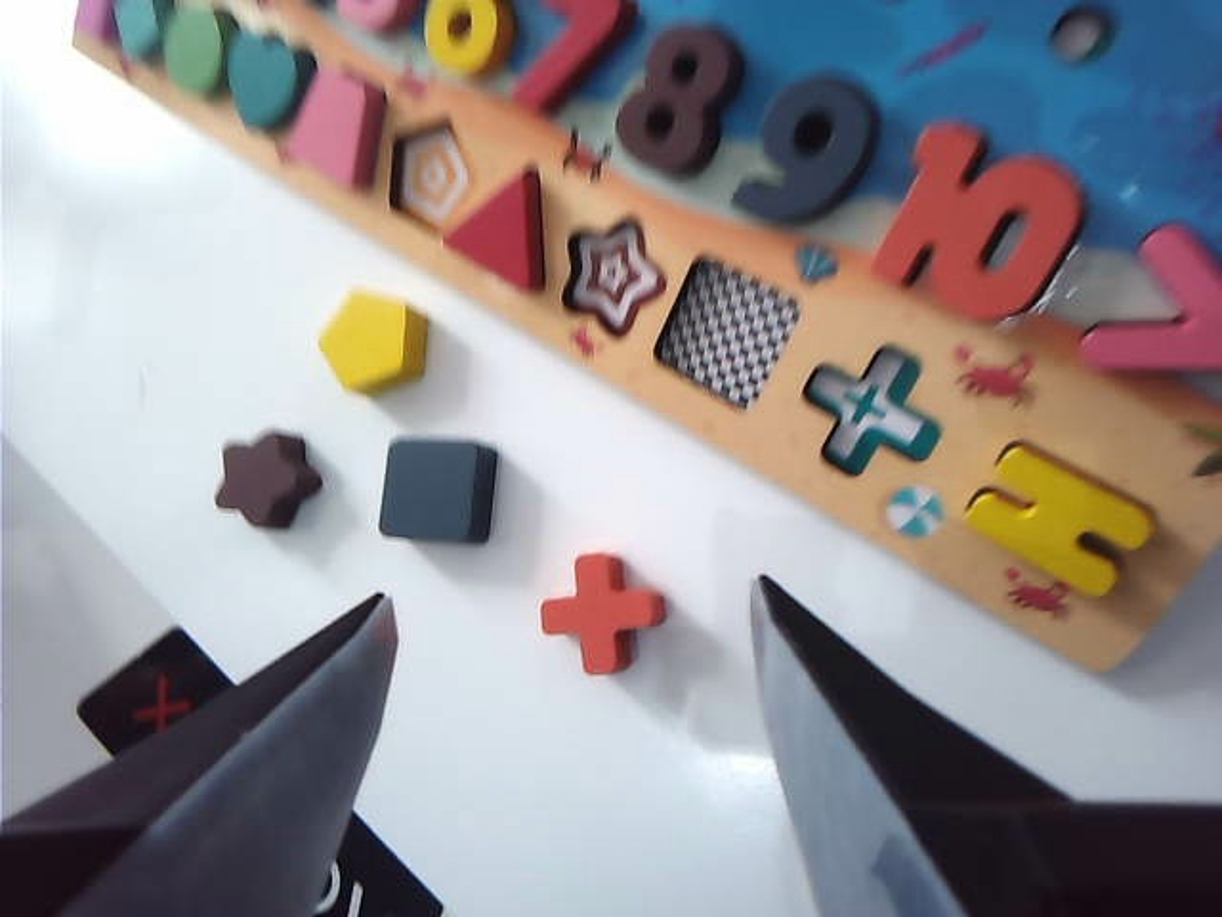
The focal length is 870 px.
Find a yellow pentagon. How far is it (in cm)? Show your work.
Location: (375, 342)
Opposite edges: (324, 332), (424, 357)
Span in the image = sqrt((424 - 324)^2 + (357 - 332)^2) = 103 px
True span: about 3.5 cm
Depth = focal length * true span / span in the image = 870 * 3.5 / 103 = 29.6 cm
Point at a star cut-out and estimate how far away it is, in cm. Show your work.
Location: (613, 276)
Opposite edges: (587, 232), (631, 325)
Span in the image = sqrt((631 - 587)^2 + (325 - 232)^2) = 103 px
True span: about 3.1 cm
Depth = focal length * true span / span in the image = 870 * 3.1 / 103 = 26.2 cm
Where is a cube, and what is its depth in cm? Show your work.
Location: (440, 486)
Opposite edges: (384, 484), (492, 496)
Span in the image = sqrt((492 - 384)^2 + (496 - 484)^2) = 109 px
True span: about 3.4 cm
Depth = focal length * true span / span in the image = 870 * 3.4 / 109 = 27.1 cm
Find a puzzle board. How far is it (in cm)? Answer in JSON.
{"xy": [881, 402], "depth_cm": 21.8}
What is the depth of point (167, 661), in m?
0.35
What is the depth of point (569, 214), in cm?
25.4
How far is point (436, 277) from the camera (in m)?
0.28
